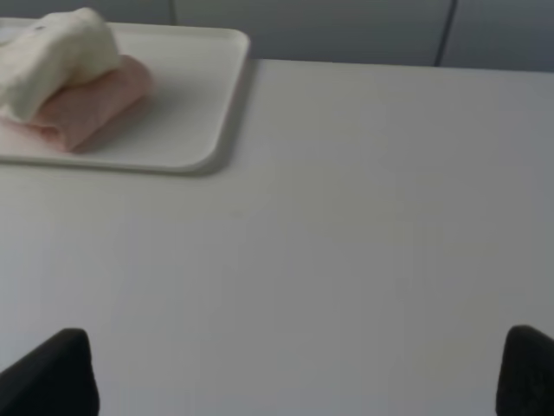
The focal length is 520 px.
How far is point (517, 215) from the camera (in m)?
0.464
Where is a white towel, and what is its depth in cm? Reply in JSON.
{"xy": [67, 49], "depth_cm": 48.3}
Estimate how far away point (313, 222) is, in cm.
46.5
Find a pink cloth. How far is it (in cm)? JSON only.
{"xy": [78, 112], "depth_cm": 51.1}
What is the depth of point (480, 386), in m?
0.365
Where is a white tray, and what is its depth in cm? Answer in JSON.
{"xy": [170, 133], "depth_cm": 55.0}
